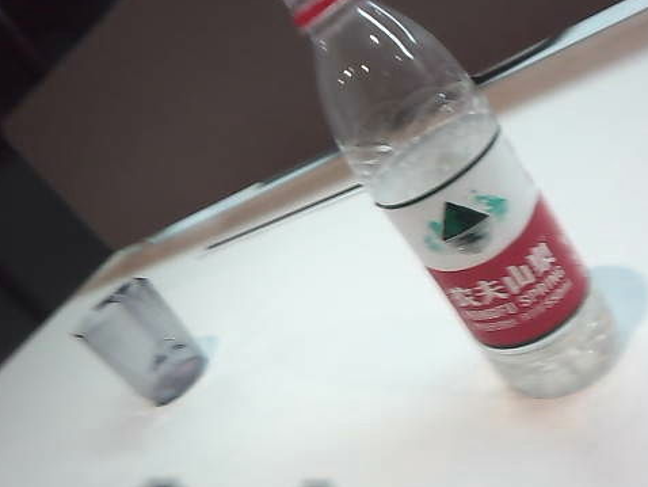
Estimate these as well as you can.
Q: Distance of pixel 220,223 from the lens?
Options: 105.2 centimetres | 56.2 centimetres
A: 105.2 centimetres
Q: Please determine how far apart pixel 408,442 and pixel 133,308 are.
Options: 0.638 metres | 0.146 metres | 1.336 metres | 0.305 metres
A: 0.305 metres
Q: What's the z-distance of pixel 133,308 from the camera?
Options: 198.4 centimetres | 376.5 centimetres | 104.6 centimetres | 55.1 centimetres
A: 55.1 centimetres
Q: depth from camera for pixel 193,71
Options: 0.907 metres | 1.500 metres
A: 0.907 metres
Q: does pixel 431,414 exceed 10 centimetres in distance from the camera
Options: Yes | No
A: Yes
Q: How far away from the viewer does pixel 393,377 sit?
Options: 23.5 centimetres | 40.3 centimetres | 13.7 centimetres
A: 40.3 centimetres
